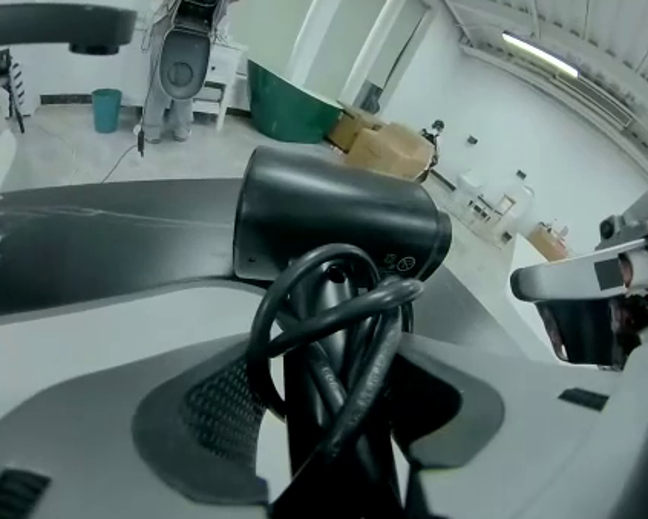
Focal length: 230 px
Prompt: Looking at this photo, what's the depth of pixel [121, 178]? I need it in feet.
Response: Approx. 3.4 ft

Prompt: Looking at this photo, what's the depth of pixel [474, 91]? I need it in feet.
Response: Approx. 11.1 ft

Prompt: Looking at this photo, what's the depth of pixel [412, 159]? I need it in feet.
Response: Approx. 7.8 ft

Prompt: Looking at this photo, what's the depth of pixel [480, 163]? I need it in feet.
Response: Approx. 12.5 ft

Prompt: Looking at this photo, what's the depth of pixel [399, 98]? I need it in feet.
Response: Approx. 11.3 ft

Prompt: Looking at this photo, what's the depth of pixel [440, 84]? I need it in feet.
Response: Approx. 11.8 ft

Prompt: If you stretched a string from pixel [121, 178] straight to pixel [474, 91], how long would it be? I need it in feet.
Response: Approx. 18.4 ft

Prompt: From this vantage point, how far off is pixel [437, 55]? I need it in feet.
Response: Approx. 9.8 ft

